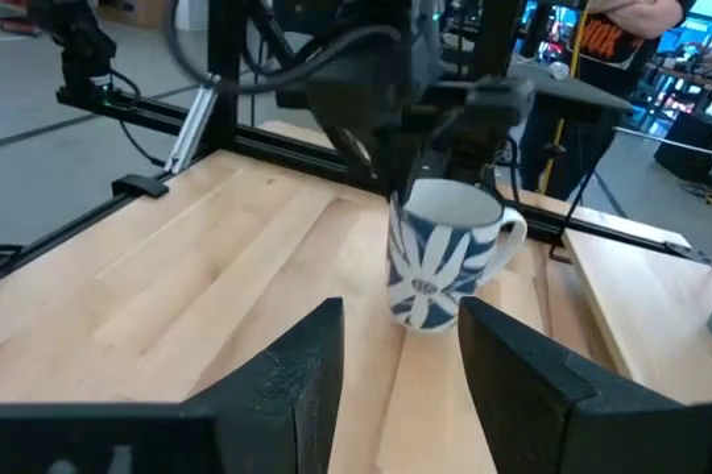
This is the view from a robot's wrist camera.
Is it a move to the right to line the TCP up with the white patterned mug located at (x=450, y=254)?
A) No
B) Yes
B)
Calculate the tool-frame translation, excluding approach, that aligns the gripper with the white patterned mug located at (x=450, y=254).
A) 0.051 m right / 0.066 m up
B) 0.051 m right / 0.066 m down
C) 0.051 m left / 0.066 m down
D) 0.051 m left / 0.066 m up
B)
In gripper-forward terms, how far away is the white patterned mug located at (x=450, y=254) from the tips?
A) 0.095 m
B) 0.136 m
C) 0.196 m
C)
